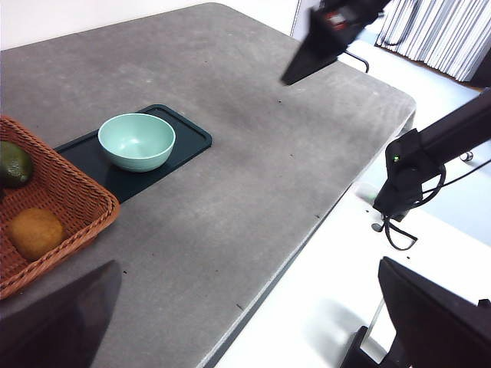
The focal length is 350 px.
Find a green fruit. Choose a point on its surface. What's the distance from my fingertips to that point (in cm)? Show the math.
Where the fingertips would meet: at (253, 268), depth ~ 12.3 cm
Green fruit: at (13, 163), depth ~ 48.5 cm
Ahead = object depth - fingertip depth = 48.5 - 12.3 = 36.2 cm
Right of the fingertips ~ -33.1 cm
Down from the fingertips ~ -5.8 cm
Distance = sqrt(ahead**2 + right**2 + down**2) = sqrt(36.2**2 + (-33.1)**2 + (-5.8)**2) = 49.4 cm
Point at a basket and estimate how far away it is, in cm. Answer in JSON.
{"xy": [80, 202], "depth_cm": 49.0}
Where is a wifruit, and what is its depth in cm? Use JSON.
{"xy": [36, 233], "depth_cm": 42.0}
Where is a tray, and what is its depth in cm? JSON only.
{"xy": [188, 138], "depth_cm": 68.6}
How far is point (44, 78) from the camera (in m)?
0.737
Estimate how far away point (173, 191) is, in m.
0.585
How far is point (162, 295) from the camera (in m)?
0.453
